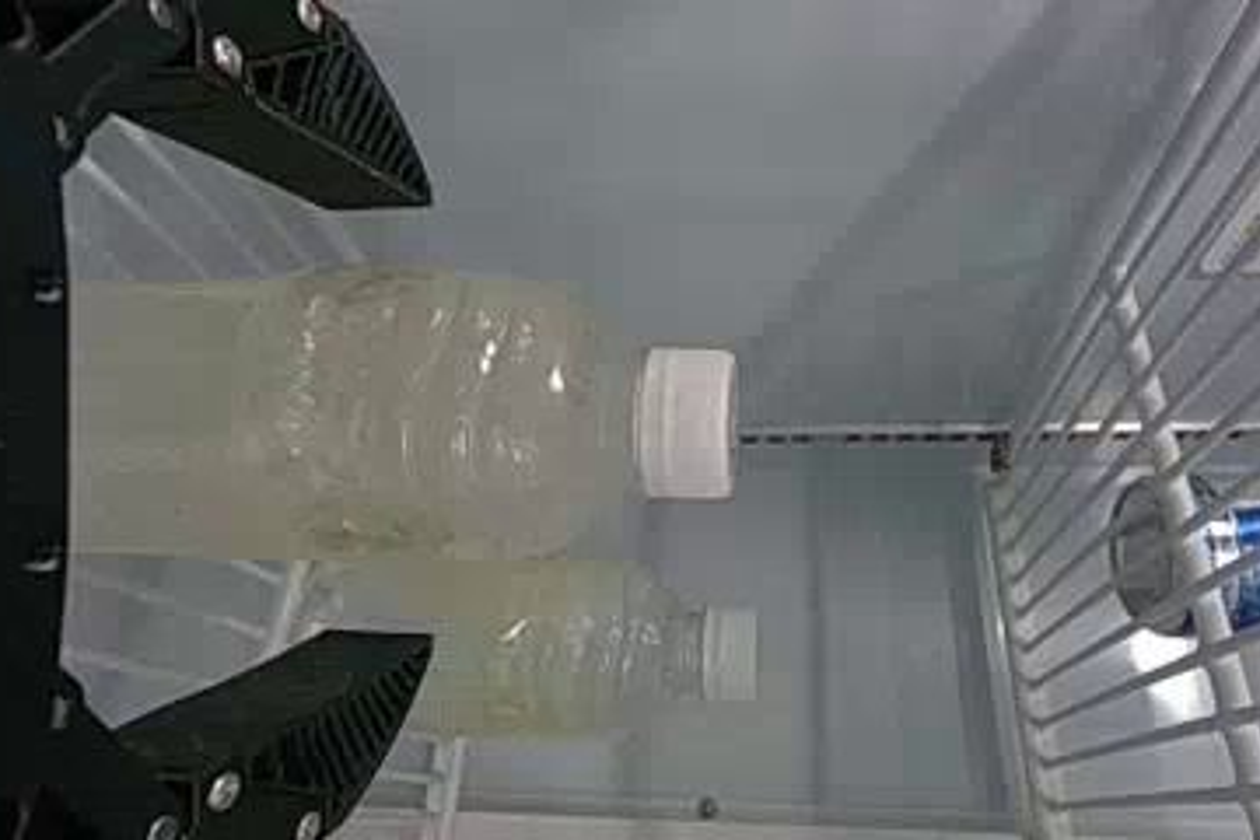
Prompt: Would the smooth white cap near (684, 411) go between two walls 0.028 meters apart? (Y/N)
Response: Y

